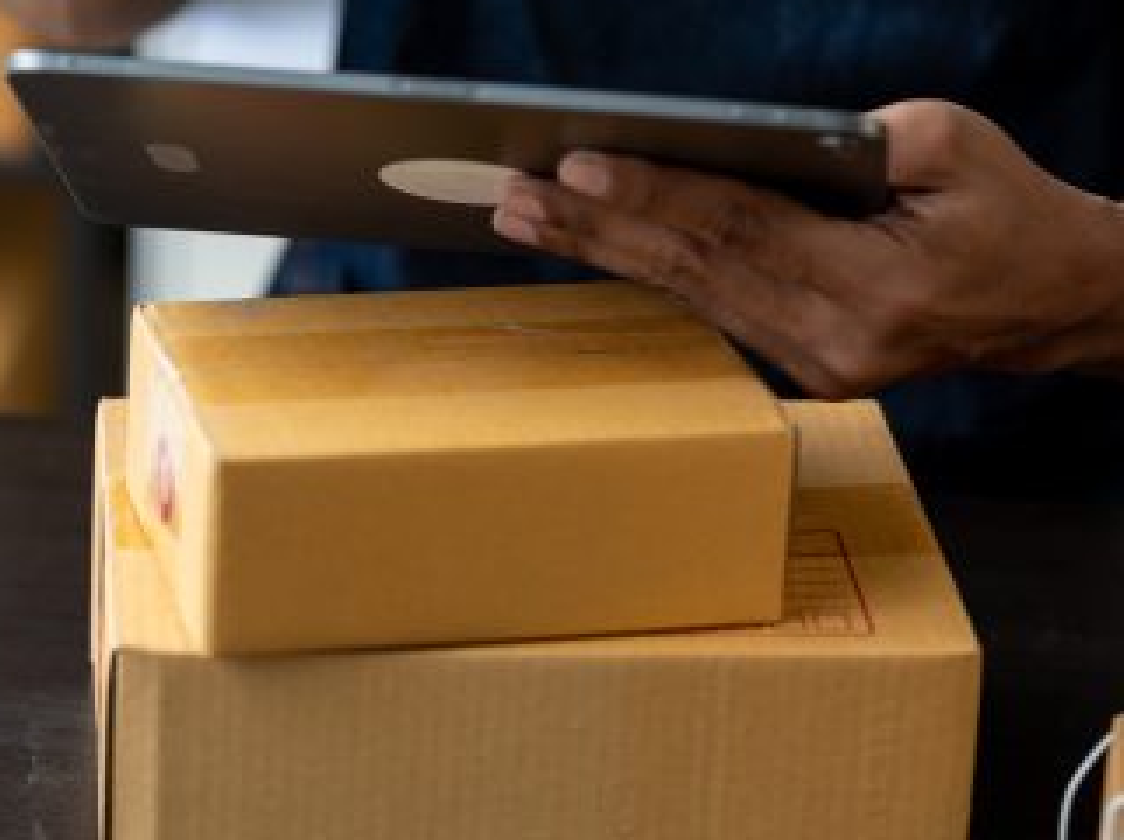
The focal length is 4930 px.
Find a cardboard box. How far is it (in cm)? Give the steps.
Position in the image: (449, 453)
Edge pixels: (134, 460), (786, 481)
Span in pixels = sqrt((786 - 134)^2 + (481 - 460)^2) = 652 px
Physical span ≈ 17.7 cm
Distance = focal length * physical span / span in pixels = 4930 * 17.7 / 652 = 133.8 cm
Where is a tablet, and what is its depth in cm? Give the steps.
Position in the image: (393, 148)
Edge pixels: (43, 141), (884, 155)
Span in pixels = sqrt((884 - 43)^2 + (155 - 141)^2) = 841 px
Physical span ≈ 23.1 cm
Distance = focal length * physical span / span in pixels = 4930 * 23.1 / 841 = 135.4 cm
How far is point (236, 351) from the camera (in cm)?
137.4
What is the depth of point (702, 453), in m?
1.341
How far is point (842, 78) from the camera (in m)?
1.753
